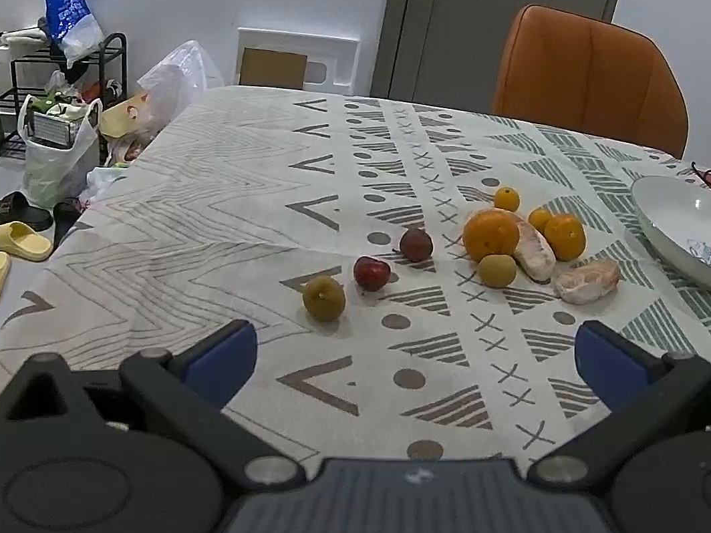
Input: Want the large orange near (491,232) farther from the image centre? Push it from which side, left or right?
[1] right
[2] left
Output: 2
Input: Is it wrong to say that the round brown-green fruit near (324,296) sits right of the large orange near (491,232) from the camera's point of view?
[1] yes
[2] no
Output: 1
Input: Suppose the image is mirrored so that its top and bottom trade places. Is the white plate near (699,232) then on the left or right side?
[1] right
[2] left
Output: 1
